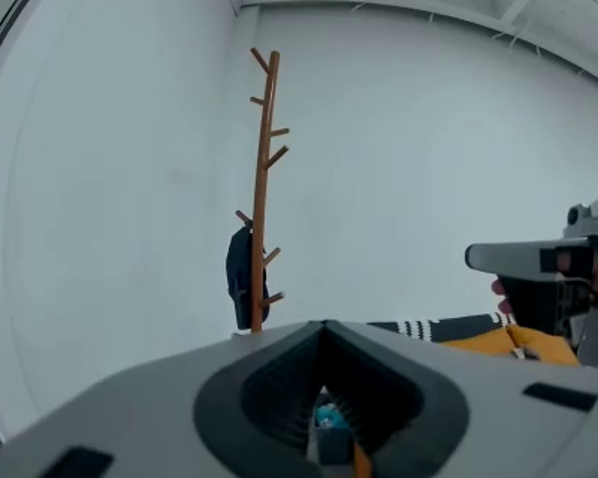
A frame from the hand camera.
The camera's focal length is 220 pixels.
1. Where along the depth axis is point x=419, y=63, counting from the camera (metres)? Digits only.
0.985
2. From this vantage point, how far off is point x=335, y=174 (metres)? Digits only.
1.083
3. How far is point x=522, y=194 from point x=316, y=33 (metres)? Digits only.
1.618
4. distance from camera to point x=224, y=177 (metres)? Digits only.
1.087
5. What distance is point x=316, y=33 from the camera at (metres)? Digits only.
1.029
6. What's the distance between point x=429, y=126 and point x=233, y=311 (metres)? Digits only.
1.456
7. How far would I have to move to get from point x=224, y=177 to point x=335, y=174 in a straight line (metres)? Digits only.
0.558
